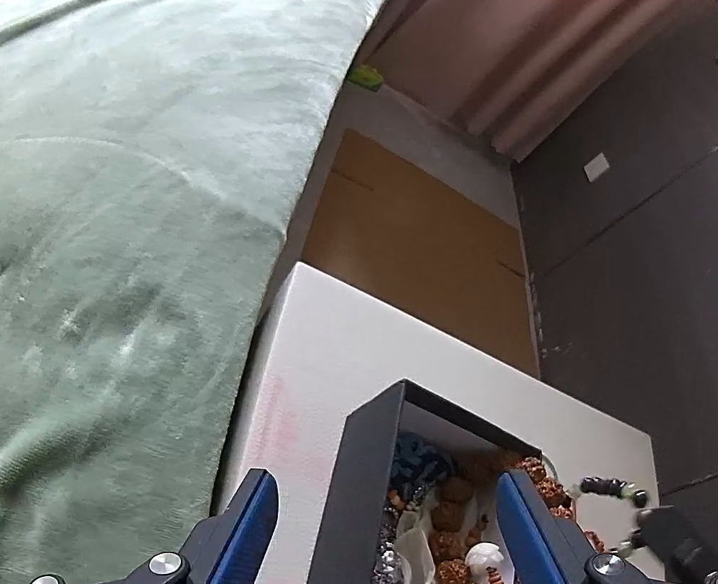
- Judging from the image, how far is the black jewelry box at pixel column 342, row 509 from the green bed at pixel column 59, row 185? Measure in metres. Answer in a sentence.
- The Euclidean distance from the black jewelry box at pixel column 342, row 509 to the green bed at pixel column 59, row 185 measures 0.252 metres.
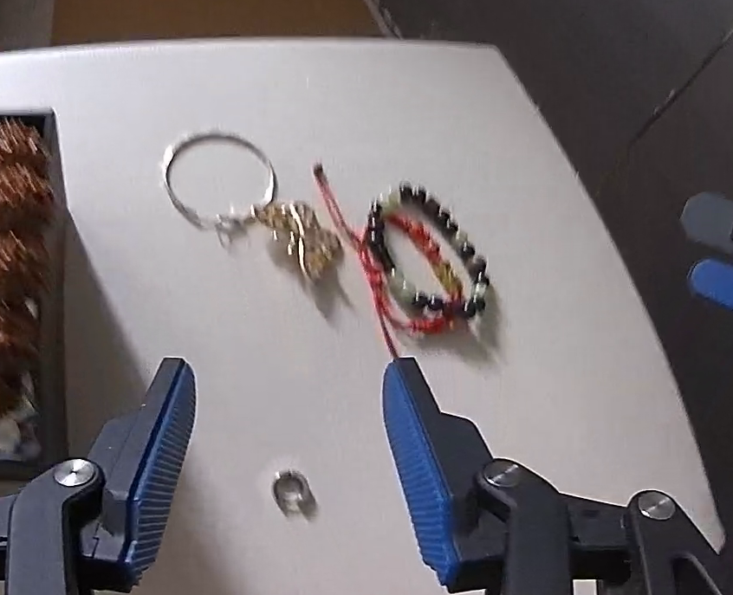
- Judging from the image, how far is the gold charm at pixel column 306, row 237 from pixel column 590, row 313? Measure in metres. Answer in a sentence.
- The Euclidean distance from the gold charm at pixel column 306, row 237 to pixel column 590, row 313 measures 0.155 metres.
